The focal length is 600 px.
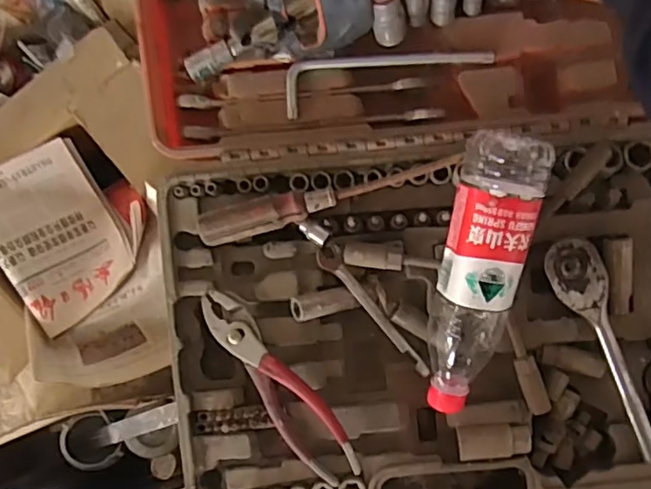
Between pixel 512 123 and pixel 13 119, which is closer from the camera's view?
pixel 512 123

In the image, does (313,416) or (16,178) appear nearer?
(313,416)

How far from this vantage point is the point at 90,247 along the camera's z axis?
102.5cm

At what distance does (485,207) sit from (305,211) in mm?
156

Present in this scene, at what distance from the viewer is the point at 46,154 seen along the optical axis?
40.49 inches

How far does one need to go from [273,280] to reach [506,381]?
0.719ft

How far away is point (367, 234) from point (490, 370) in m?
0.16

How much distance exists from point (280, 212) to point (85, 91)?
655mm

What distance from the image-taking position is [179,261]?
0.53 metres

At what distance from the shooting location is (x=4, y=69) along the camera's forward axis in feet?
3.71

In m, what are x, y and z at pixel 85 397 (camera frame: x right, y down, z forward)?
(-0.535, 0.348, 1.358)

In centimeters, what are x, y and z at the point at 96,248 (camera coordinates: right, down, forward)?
(-37.4, 1.2, 102.4)

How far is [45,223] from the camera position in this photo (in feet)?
3.35

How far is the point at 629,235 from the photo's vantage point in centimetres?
49.9

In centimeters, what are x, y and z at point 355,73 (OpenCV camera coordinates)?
(2.8, -14.7, 54.2)

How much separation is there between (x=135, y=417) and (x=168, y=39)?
665 mm

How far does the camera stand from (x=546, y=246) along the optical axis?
0.51 meters

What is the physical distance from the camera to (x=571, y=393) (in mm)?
502

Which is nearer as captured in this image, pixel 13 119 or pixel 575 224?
pixel 575 224

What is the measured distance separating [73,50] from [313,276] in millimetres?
758

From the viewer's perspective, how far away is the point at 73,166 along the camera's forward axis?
1041 mm
